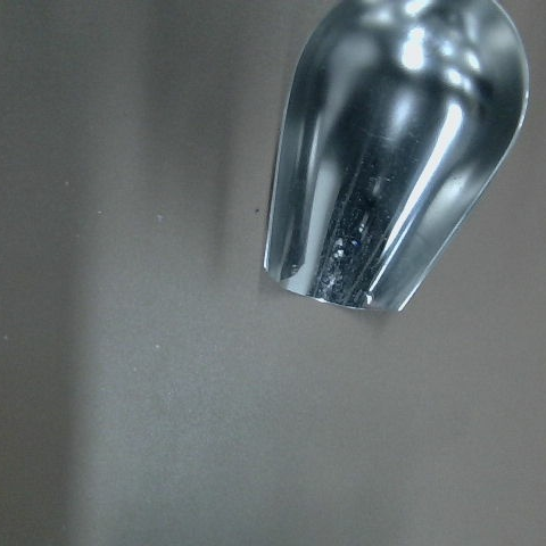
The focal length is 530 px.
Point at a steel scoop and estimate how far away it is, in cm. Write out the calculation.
Location: (407, 101)
Edges: (284, 120), (494, 172)
Span in pixels = √((494 - 284)² + (172 - 120)²) = 216 px
Real span ≈ 9.3 cm
Depth = focal length × real span / span in pixels = 530 × 9.3 / 216 = 22.8 cm
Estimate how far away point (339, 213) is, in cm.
24.3
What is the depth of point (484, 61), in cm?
21.2
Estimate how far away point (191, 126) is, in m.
0.242
